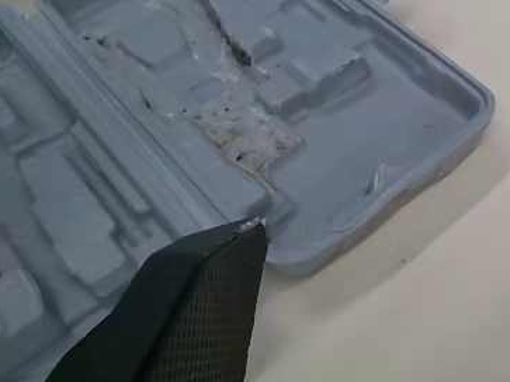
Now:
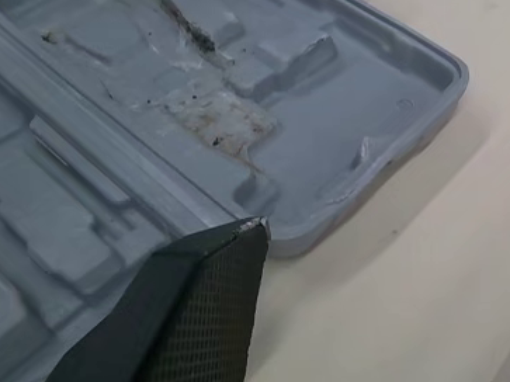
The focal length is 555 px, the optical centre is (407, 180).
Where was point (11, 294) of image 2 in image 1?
[34, 290]
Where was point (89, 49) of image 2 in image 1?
[136, 56]
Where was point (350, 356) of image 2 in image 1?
out of view
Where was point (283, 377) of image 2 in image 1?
out of view
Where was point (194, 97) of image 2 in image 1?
[226, 109]
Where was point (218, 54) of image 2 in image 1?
[254, 68]
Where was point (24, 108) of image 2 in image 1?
[69, 112]
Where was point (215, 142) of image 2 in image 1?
[239, 157]
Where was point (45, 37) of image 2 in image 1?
[100, 41]
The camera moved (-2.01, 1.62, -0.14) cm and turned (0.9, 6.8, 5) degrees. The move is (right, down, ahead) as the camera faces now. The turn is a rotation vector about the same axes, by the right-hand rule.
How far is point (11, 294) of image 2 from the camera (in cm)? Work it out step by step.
In image 1: (34, 290)
Lens distortion: too large to triangulate
Depth ~ 16.6 cm
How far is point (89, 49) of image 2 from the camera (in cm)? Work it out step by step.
In image 1: (136, 56)
Lens distortion: too large to triangulate
Depth ~ 24.5 cm
